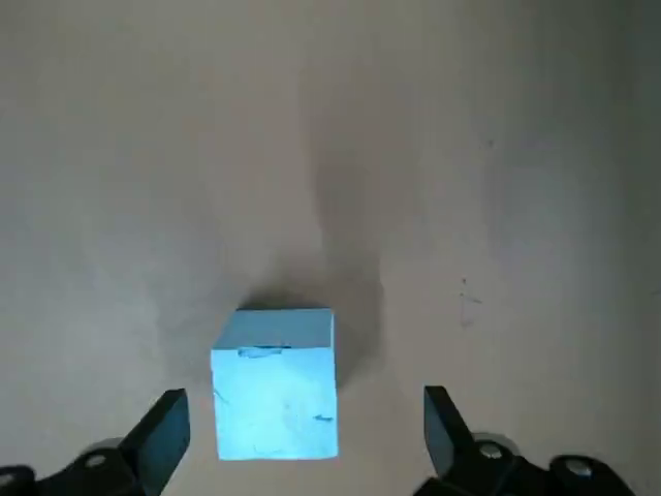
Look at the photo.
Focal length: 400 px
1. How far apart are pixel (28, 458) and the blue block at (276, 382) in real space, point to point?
202 mm
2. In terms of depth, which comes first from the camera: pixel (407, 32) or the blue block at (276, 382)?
the blue block at (276, 382)
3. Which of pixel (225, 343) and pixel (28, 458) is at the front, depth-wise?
pixel (225, 343)
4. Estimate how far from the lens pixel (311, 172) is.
226 mm
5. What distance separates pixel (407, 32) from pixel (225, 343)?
185 mm
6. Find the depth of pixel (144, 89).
217 mm
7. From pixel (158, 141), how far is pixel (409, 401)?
216 mm
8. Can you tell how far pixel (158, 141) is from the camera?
222 mm
